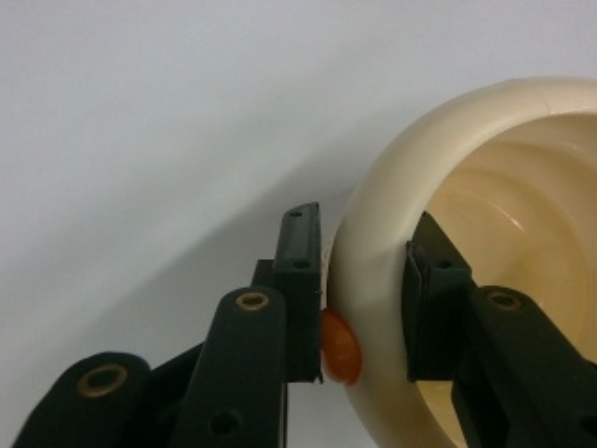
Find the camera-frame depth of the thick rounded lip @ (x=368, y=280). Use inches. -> roughly 3.2in
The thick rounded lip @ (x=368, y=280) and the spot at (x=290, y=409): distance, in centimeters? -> roughly 11.1cm
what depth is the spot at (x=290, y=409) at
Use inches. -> roughly 6.6in
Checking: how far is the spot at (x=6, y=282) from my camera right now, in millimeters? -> roughly 183mm
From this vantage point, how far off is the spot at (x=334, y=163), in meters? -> roughly 0.195m
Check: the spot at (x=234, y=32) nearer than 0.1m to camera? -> no
